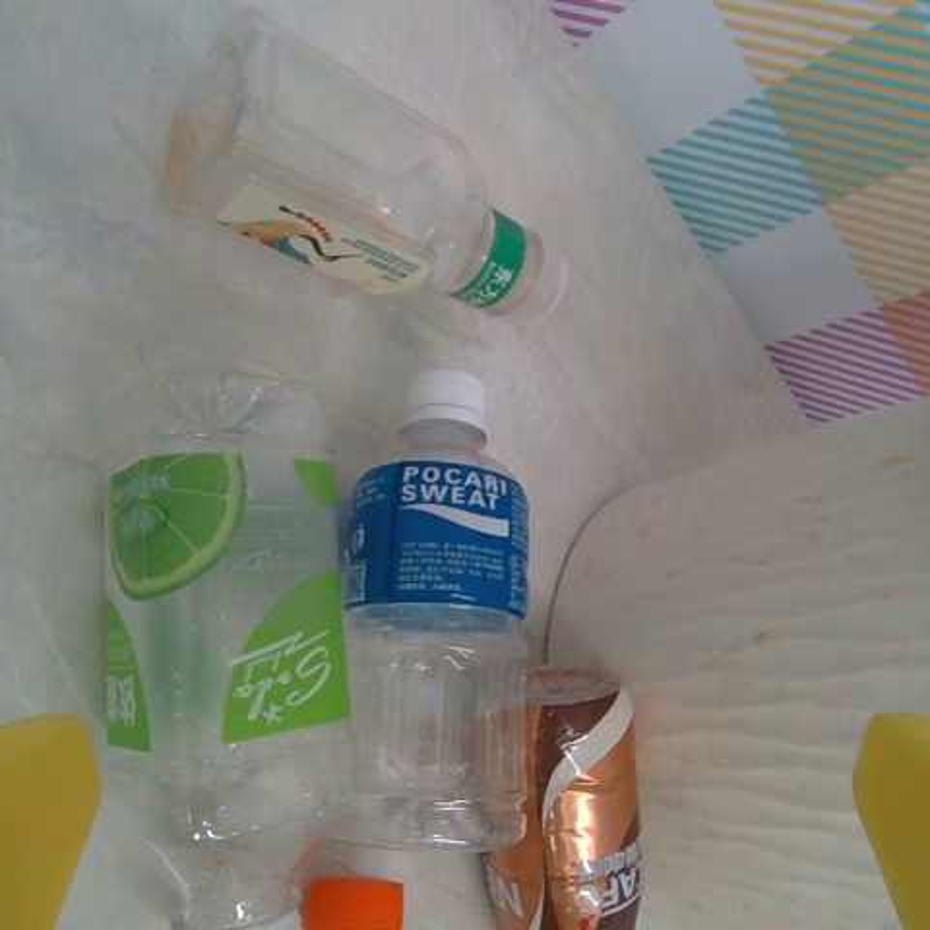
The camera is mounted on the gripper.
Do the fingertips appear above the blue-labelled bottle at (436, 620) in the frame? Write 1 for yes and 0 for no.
0

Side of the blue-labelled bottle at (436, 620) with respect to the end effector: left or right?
Left

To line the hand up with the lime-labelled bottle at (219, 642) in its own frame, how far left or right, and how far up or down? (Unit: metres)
0.061 m to the left / 0.047 m down

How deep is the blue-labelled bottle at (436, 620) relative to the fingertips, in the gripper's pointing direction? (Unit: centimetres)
12.5 cm

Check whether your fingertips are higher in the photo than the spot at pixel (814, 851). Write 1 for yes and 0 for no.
1

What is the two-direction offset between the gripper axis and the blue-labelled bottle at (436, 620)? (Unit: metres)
0.011 m to the left / 0.075 m down

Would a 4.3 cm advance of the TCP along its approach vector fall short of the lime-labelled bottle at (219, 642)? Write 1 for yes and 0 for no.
1

